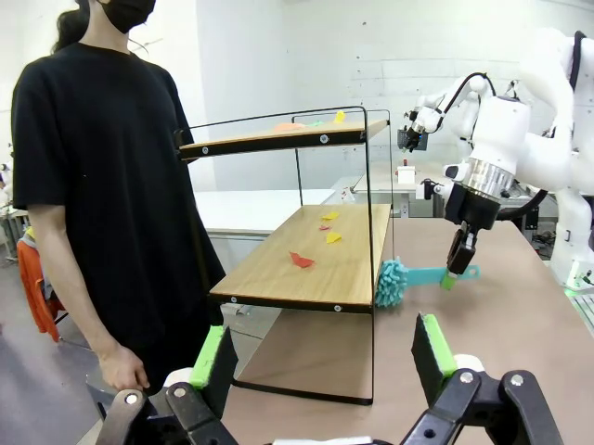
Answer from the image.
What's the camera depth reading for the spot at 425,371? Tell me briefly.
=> Somewhere near 11 centimeters.
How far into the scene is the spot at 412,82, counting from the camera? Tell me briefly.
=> Looks like 316 centimeters.
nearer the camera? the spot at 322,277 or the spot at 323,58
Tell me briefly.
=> I'd say the spot at 322,277.
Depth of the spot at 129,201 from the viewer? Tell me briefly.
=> Maybe 56 centimeters.
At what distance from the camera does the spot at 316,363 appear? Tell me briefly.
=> It's roughly 49 centimeters from the lens.
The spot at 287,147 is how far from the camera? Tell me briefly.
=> The camera is 31 centimeters from the spot at 287,147.
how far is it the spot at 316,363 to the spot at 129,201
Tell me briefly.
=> My estimate is 43 centimeters.
